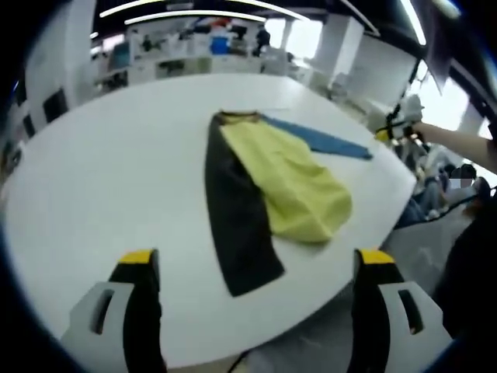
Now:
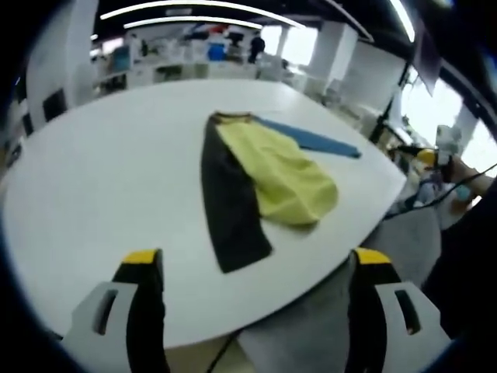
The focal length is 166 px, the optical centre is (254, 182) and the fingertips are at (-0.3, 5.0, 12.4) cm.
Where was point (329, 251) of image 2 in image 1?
[341, 268]
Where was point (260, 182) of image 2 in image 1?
[270, 193]
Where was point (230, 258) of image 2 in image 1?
[238, 280]
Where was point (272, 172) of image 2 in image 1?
[283, 181]
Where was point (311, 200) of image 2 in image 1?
[323, 214]
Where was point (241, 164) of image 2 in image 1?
[249, 172]
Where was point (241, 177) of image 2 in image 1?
[249, 188]
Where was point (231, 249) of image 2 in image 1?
[240, 270]
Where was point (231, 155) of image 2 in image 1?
[238, 161]
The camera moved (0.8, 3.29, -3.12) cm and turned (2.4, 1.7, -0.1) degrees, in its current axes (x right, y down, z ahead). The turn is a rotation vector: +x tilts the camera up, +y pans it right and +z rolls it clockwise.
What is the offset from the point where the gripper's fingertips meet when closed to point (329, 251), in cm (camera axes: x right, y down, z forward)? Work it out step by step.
Same point in image 1: (341, 268)
Lens distortion: too large to triangulate
Depth ≈ 26.5 cm
Right of the camera ≈ 13.9 cm
Down from the camera ≈ 12.7 cm
From the fingertips = (right, down, depth) − fingertips = (13.9, 12.7, 26.5) − (-0.3, 5.0, 12.4) = (14.2, 7.7, 14.1) cm
Would closing now pinch that exact spot? no
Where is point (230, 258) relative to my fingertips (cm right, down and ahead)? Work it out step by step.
Same point in image 1: (238, 280)
Lens distortion: too large to triangulate
Depth ≈ 22.9 cm
Right of the camera ≈ -3.6 cm
Down from the camera ≈ 11.4 cm
From the fingertips = (right, down, depth) − fingertips = (-3.6, 11.4, 22.9) − (-0.3, 5.0, 12.4) = (-3.3, 6.4, 10.5) cm
Would closing now pinch that exact spot? no
